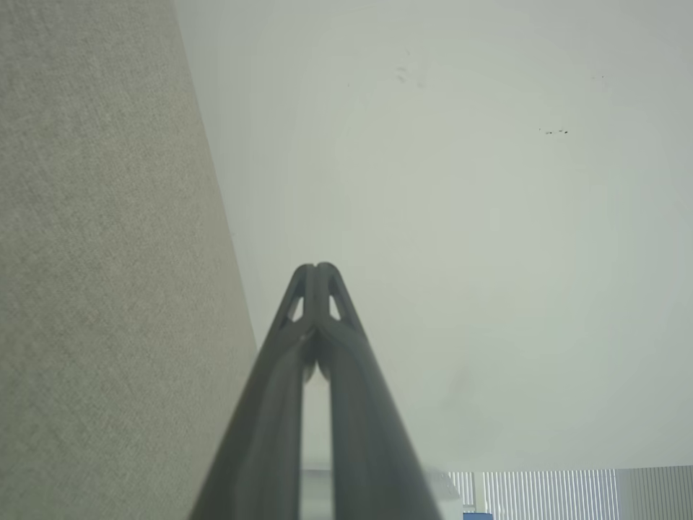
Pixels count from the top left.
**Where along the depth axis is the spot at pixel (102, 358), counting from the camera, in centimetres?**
roughly 18.7 centimetres

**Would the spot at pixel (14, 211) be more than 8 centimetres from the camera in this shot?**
yes

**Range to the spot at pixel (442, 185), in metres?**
roughly 0.613 metres

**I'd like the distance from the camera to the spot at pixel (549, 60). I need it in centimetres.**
roughly 50.3 centimetres

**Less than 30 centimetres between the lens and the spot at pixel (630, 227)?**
no

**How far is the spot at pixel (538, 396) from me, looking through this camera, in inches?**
roughly 33.7 inches

